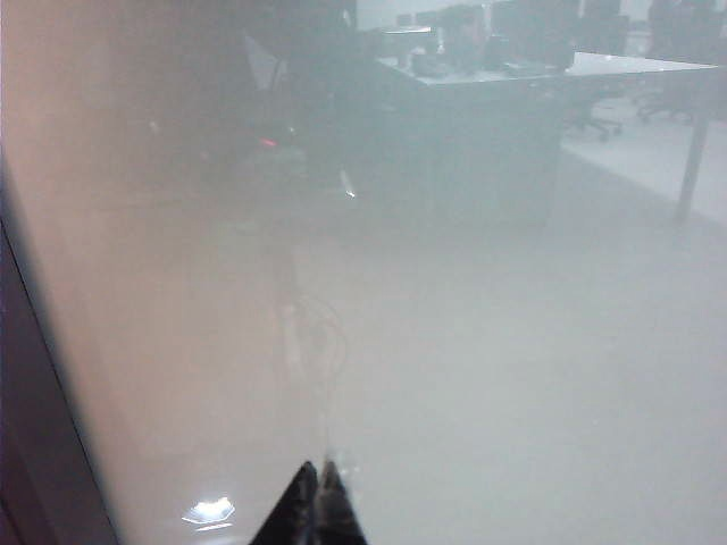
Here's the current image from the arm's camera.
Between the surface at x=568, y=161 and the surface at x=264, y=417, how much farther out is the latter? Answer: 89 millimeters
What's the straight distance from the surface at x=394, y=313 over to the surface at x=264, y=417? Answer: 146 millimeters
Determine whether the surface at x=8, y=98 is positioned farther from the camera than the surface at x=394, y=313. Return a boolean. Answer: false
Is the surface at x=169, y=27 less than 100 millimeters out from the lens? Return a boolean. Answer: false
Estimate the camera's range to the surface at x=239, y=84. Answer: 322 millimeters
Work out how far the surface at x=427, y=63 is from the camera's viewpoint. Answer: 324 millimeters
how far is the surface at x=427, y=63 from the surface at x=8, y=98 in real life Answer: 260 millimeters
